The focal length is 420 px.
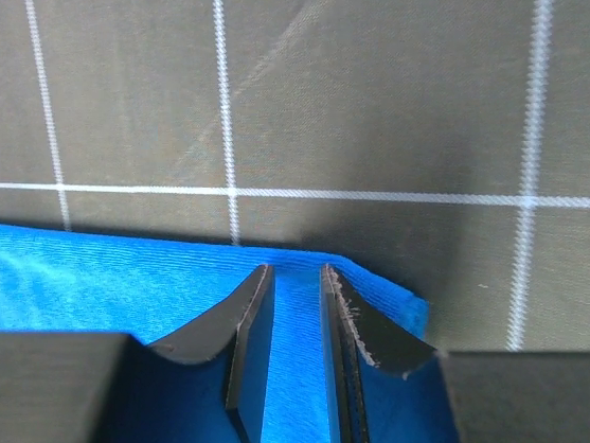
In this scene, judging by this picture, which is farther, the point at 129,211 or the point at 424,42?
the point at 129,211

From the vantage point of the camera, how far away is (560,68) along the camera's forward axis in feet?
0.356

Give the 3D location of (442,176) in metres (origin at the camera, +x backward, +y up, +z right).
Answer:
(-0.129, 0.014, 0.046)

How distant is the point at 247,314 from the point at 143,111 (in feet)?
0.398

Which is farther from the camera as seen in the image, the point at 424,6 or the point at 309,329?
the point at 309,329

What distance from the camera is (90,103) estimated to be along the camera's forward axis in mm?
194

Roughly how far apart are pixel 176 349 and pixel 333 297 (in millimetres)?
53

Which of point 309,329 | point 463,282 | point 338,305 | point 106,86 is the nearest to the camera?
point 338,305

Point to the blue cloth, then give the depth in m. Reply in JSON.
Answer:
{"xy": [91, 272], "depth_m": 0.209}

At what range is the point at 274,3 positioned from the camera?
0.465 ft

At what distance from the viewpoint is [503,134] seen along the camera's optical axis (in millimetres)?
118

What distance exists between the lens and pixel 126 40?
0.176m

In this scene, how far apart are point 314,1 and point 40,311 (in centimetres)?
22.1

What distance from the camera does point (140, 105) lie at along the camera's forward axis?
18.0cm

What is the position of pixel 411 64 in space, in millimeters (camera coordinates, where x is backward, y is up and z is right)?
(-126, 48, 36)

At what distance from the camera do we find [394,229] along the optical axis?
0.139m

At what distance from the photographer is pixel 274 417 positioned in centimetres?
17.7

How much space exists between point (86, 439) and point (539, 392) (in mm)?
35
